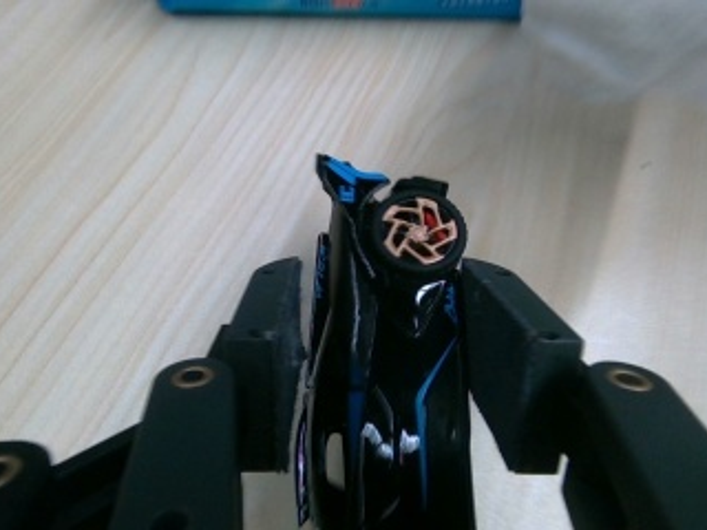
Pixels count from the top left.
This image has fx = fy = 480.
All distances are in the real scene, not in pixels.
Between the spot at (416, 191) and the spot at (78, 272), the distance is 14.3 cm.
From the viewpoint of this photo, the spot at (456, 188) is 18.9 cm away.
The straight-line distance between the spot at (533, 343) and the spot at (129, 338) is 14.1 cm.
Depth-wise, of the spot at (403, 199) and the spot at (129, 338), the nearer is the spot at (403, 199).
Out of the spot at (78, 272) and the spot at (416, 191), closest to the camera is the spot at (416, 191).
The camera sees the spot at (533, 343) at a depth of 7.1 cm.
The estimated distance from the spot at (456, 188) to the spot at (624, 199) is 6.4 cm.
